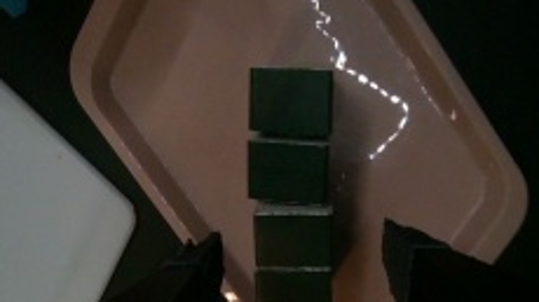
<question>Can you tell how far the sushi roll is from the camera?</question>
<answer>Depth: 0.163 metres.</answer>
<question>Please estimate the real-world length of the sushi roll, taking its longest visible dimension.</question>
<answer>Roughly 0.034 metres.</answer>
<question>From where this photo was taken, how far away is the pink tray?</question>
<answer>It's 0.193 metres away.</answer>
